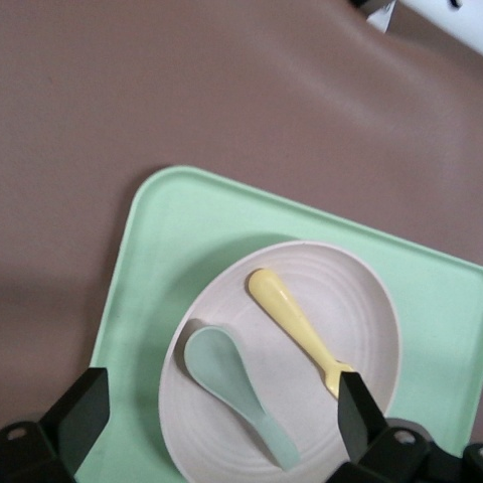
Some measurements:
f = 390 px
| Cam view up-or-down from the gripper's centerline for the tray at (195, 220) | Up |
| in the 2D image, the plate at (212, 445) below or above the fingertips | Below |
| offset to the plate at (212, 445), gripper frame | Left: 1.4 centimetres, down: 8.0 centimetres, forward: 8.9 centimetres |
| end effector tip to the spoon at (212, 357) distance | 8.6 centimetres |
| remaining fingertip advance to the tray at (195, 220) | 9.9 centimetres |
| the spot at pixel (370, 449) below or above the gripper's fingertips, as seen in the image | Below |
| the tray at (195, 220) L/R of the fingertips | Left |
